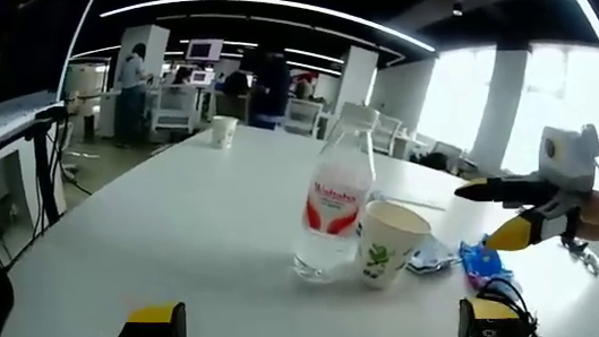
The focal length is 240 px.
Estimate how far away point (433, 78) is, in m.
3.782
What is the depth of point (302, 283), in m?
0.237
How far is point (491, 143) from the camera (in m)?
2.402
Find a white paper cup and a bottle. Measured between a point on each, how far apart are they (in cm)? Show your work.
White paper cup: at (394, 230), depth: about 21.6 cm
Bottle: at (343, 175), depth: about 19.4 cm
Offset across the image: about 7.0 cm
Depth offset = 21.6 - 19.4 = 2.2 cm
Straight-line distance = sqrt(offset across the image^2 + depth offset^2) = sqrt(7.0^2 + 2.2^2) = 7.3 cm
